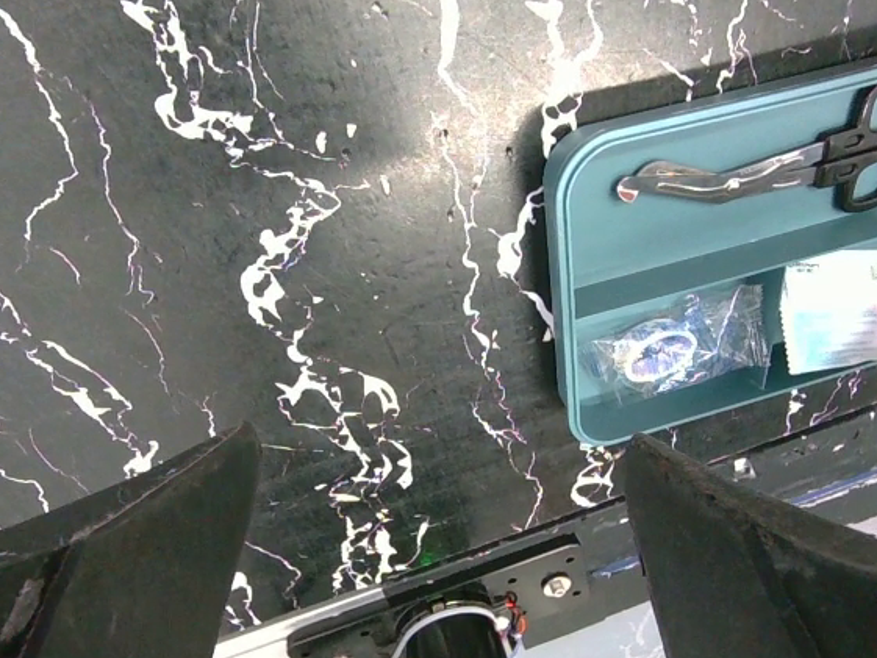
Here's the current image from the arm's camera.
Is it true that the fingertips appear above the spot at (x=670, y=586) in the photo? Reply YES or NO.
YES
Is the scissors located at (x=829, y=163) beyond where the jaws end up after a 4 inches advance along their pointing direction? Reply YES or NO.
YES
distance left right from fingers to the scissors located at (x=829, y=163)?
Right: 6.8 inches
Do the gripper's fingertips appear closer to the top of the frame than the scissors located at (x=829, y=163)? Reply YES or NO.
NO
